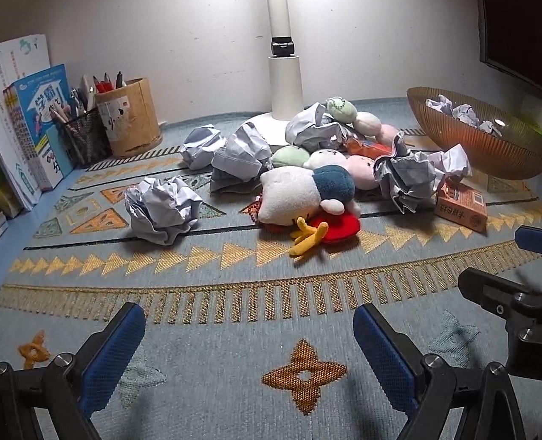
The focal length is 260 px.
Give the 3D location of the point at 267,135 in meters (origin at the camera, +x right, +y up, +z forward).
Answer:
(-0.003, 0.113, 0.336)

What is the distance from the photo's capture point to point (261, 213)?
0.200 metres

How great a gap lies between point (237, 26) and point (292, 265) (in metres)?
0.394

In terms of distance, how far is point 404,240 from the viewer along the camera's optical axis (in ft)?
0.630

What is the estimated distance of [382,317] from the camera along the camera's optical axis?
0.311 feet

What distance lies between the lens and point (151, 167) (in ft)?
1.093

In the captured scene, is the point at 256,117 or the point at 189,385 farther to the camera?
the point at 256,117

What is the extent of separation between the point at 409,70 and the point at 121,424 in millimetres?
613

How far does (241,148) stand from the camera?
0.736 ft

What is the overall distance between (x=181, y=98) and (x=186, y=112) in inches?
1.17

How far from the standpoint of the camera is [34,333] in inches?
5.12

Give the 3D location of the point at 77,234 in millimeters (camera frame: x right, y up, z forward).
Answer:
(-210, -13, 228)

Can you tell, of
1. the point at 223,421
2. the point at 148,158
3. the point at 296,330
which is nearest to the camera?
the point at 223,421

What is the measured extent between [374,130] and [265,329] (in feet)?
0.897

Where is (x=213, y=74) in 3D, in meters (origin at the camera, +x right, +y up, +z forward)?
(-0.094, 0.254, 0.393)

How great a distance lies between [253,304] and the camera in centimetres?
15.9

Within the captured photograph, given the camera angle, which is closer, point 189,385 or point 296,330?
point 189,385

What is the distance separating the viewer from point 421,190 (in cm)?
19.1

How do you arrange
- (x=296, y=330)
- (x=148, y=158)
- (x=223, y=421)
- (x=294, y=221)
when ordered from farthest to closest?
(x=148, y=158)
(x=294, y=221)
(x=296, y=330)
(x=223, y=421)

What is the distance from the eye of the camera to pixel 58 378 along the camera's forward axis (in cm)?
4.6

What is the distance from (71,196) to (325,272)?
0.359 metres

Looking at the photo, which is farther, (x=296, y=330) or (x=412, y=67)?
(x=412, y=67)

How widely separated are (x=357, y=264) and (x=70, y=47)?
1.917 feet
